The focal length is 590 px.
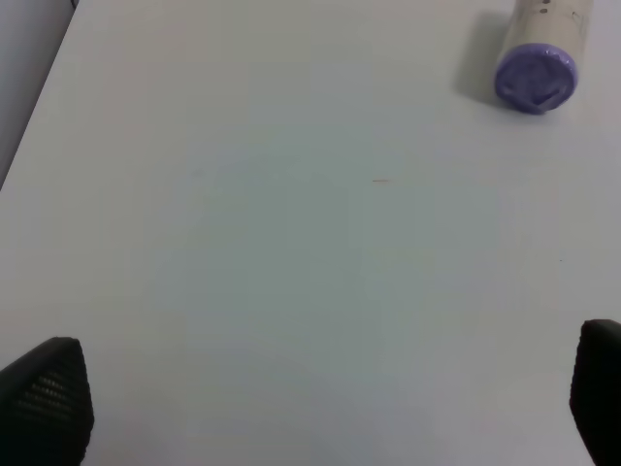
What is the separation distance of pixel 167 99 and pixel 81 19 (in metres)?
0.141

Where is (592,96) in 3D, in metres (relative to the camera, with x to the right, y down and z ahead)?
(0.226, -0.111, 0.484)

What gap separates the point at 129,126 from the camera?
18.95 inches

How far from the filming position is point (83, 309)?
394 millimetres

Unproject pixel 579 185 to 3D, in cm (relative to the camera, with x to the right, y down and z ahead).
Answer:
(19.4, -3.5, 43.6)

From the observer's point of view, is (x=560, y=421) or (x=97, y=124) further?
(x=97, y=124)

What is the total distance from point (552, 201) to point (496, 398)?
0.156m

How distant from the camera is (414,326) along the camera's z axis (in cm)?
38.0

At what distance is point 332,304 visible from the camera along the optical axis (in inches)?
15.36

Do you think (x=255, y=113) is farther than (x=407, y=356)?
Yes

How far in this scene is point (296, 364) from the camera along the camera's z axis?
14.52 inches

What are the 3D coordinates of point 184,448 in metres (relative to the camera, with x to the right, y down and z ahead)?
(-0.074, 0.123, 0.344)

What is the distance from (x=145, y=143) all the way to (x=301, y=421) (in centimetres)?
25.3

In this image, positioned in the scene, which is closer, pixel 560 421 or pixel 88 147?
pixel 560 421

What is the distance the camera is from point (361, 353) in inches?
14.61

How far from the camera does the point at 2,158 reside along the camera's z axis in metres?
0.494

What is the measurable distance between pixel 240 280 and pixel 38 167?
7.53 inches

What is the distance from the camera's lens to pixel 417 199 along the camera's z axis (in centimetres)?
43.3

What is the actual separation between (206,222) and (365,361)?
0.501 feet

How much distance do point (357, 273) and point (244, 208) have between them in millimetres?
99

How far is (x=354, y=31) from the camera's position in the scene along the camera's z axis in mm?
537
